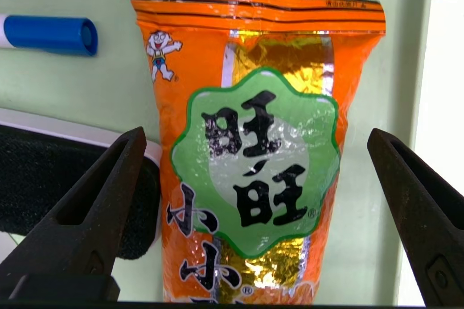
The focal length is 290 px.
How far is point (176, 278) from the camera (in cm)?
13.2
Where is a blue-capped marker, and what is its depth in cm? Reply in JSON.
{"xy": [61, 35], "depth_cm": 13.3}
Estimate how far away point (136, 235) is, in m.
0.140
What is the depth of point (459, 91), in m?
0.145
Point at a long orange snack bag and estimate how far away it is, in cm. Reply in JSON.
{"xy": [257, 53], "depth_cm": 11.4}
